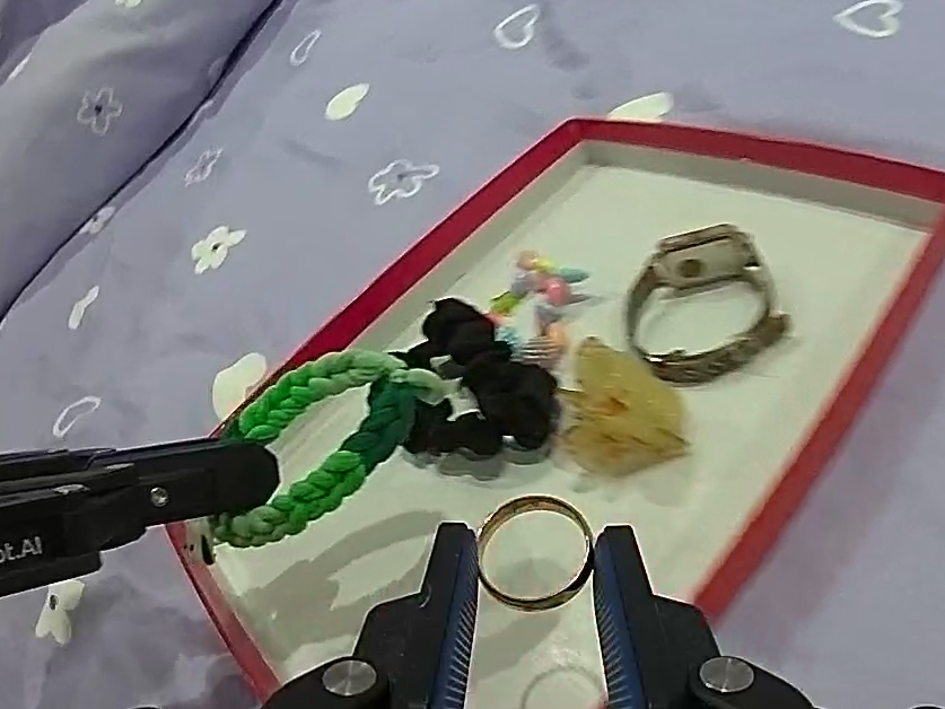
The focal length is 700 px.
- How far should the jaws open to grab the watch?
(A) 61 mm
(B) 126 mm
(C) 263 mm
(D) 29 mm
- A
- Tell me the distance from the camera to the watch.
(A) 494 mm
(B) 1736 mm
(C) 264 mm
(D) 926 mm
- C
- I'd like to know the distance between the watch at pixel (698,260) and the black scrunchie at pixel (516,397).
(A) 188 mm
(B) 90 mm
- B
